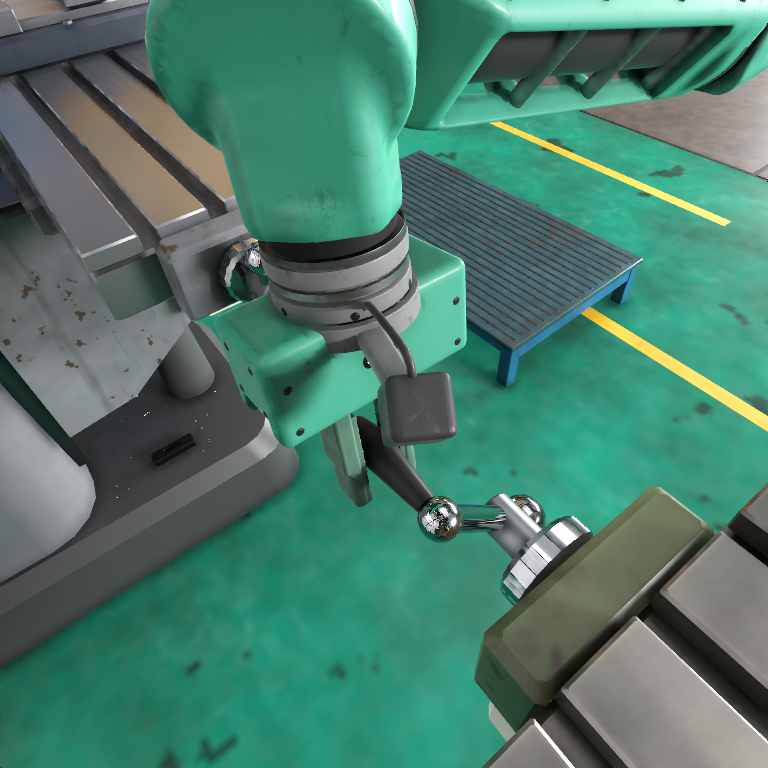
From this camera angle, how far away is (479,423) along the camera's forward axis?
1.537m

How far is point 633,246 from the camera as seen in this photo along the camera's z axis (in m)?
2.047

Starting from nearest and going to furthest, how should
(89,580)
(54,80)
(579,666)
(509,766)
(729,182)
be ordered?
(509,766) < (579,666) < (54,80) < (89,580) < (729,182)

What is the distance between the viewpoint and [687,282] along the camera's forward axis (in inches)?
74.54

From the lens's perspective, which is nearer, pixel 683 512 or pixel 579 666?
pixel 579 666

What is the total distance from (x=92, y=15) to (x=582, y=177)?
2.069m

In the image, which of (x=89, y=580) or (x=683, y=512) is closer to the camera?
(x=683, y=512)

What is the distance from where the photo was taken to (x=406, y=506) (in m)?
1.376

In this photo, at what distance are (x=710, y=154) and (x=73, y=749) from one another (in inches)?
119.62

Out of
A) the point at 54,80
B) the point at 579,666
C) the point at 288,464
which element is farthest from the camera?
the point at 288,464

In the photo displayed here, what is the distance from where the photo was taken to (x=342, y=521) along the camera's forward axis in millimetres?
1358

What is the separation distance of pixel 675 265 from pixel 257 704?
1.879 metres

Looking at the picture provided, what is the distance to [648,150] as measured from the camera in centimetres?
253.1

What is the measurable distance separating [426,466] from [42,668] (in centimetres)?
96.4

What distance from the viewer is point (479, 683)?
1.027 feet

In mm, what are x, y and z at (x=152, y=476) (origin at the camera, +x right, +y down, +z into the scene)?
(-525, 210, 1249)

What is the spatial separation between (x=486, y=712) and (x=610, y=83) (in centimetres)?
111.5

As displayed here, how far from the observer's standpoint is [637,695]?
0.775 feet

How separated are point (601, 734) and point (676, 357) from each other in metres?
1.655

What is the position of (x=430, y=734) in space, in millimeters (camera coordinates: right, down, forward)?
(89, 668, 1049)

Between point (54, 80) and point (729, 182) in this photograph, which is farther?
point (729, 182)

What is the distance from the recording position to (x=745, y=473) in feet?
4.552

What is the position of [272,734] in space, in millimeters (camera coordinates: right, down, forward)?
(-215, 677, 1063)
